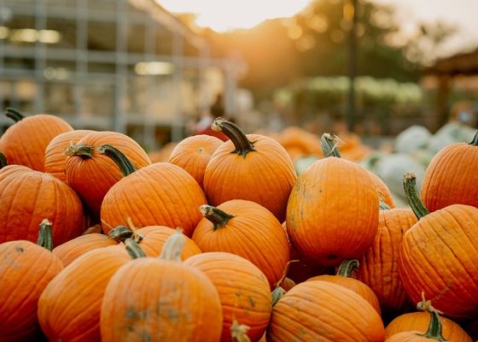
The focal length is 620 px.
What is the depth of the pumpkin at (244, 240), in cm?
192.6
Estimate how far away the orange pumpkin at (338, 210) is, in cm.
199.0
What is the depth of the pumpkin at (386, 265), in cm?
206.2
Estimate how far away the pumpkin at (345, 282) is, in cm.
190.5
